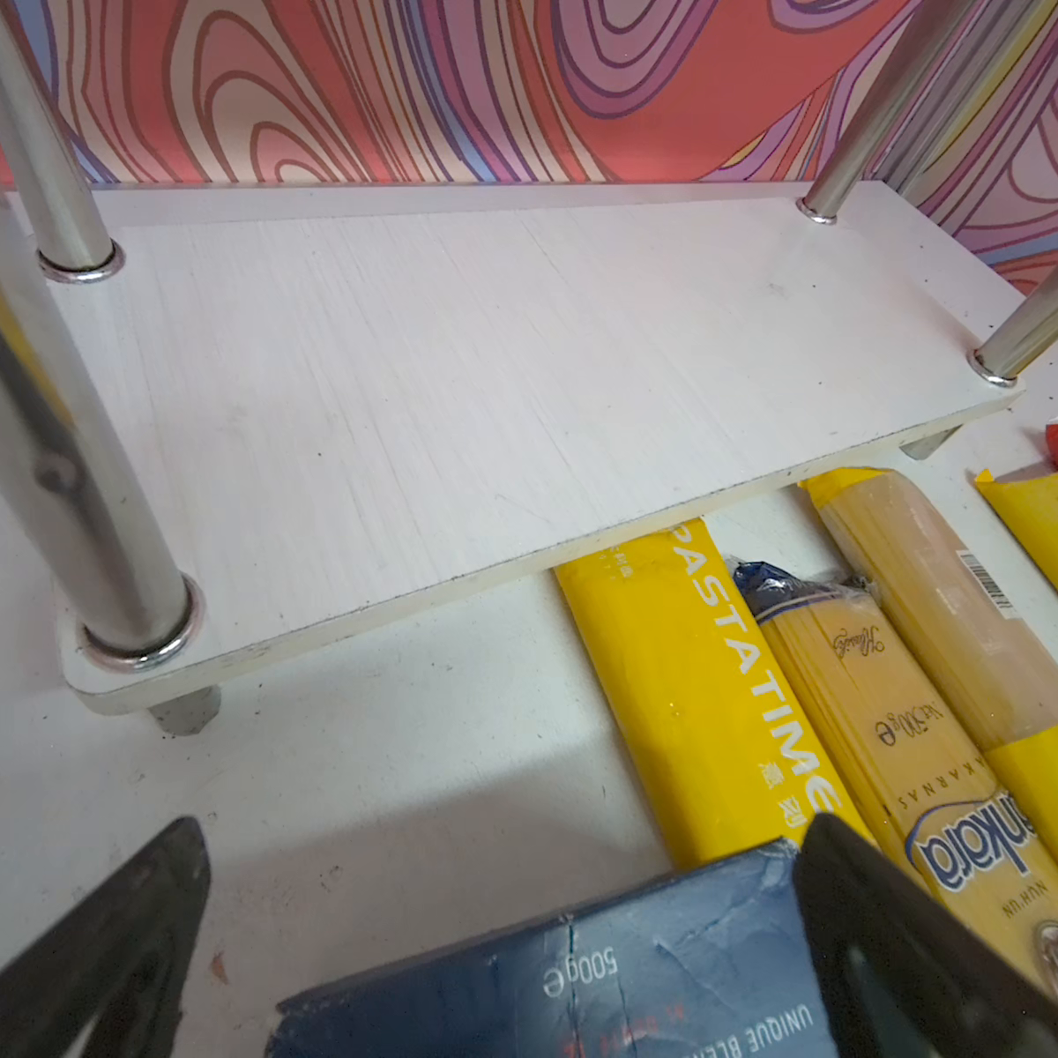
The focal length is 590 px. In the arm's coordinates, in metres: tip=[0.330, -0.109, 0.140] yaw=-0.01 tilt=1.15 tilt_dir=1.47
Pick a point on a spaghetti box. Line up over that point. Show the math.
Spaghetti box: pixel (673, 967)
Going straight down, the gripper lands at: (407, 945)
Gap right in the picture ≈ 0.057 m
Gap up in the picture ≈ -0.008 m
Picture right, in the arm's axes = (cos(yaw), sin(yaw)) = (cos(-0.01), sin(-0.01)) = (1.000, -0.010)
Picture up, in the arm's axes = (-sin(yaw), cos(yaw)) = (0.010, 1.000)
Move = gap right × picture right + gap up × picture up = 0.057 × (1.000, -0.010) + (-0.008) × (0.010, 1.000) = (0.057, -0.009) m
New position = tip + move = (0.330, -0.109) + (0.057, -0.009) = (0.387, -0.118) m
Distance to move = √(0.057² + (-0.009)²) = 0.058 m
Lined up before the move (within 0.02 m)? 0.058 ≥ 0.02, so no
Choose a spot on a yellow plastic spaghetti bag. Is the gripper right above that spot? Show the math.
Yellow plastic spaghetti bag: pixel (732, 762)
Going straight down, the gripper lands at: (407, 945)
Gap right in the picture ≈ 0.113 m
Gap up in the picture ≈ 0.053 m
Picture right, in the arm's axes = (cos(yaw), sin(yaw)) = (cos(-0.01), sin(-0.01)) = (1.000, -0.010)
Picture up, in the arm's axes = (-sin(yaw), cos(yaw)) = (0.010, 1.000)
Move = gap right × picture right + gap up × picture up = 0.113 × (1.000, -0.010) + 0.053 × (0.010, 1.000) = (0.114, 0.052) m
New position = tip + move = (0.330, -0.109) + (0.114, 0.052) = (0.444, -0.057) m
Distance to move = √(0.114² + 0.052²) = 0.125 m
Lined up (within 0.02 m)? 0.125 ≥ 0.02, so no
